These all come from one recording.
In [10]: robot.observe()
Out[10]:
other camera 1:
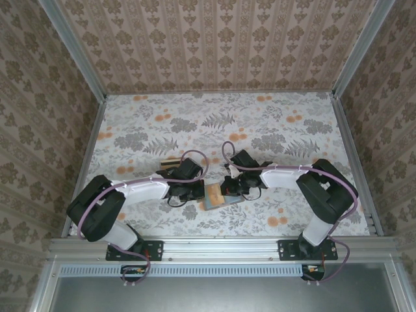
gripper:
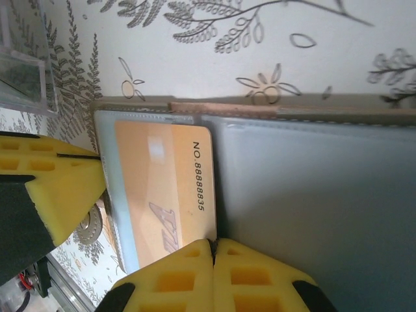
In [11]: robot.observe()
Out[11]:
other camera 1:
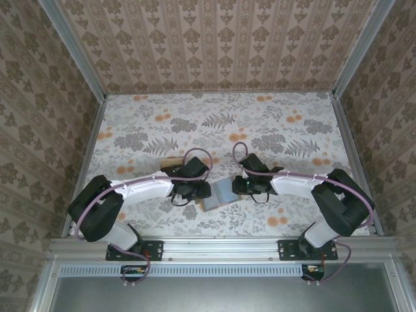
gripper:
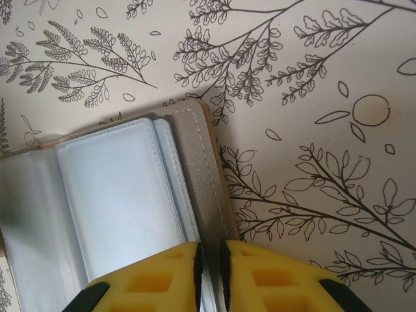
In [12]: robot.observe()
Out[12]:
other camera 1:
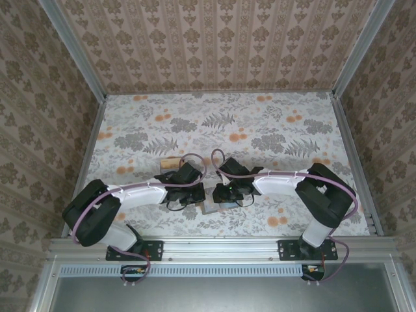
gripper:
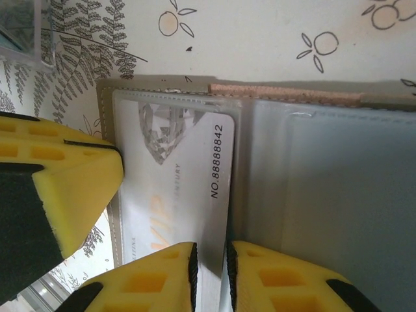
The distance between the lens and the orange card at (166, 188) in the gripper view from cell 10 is 100 mm.
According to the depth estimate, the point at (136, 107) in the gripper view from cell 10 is 110 mm from the camera.
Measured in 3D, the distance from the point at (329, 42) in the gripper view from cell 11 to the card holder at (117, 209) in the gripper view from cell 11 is 98 mm.
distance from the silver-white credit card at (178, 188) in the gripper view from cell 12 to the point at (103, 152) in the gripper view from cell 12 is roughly 33 mm
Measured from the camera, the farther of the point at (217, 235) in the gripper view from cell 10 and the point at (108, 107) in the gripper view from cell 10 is the point at (108, 107) in the gripper view from cell 10.
